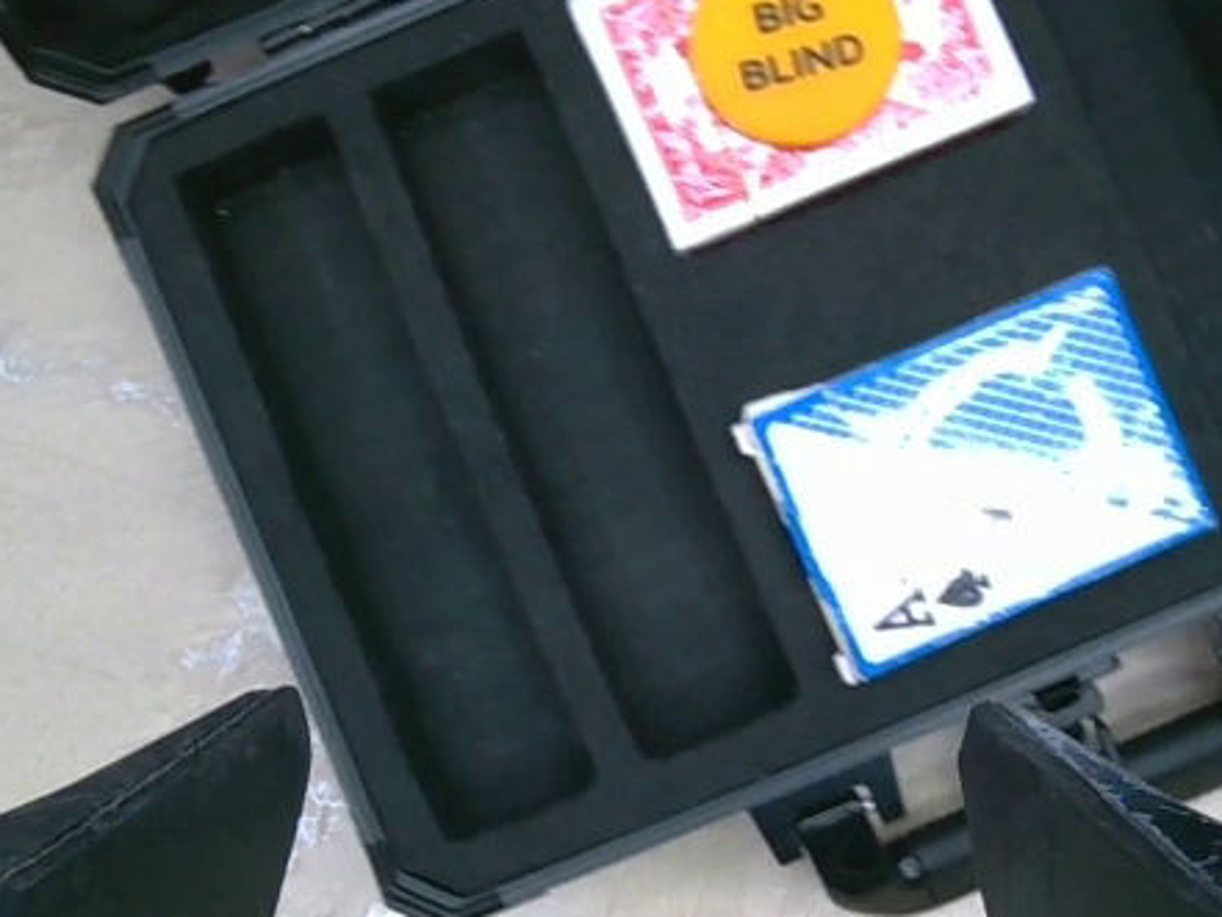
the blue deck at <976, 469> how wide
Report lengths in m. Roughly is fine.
0.09 metres
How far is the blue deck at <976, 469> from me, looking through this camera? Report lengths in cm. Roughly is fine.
28 centimetres
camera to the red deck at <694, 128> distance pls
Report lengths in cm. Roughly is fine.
28 centimetres
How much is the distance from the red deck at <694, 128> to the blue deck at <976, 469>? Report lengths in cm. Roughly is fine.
10 centimetres
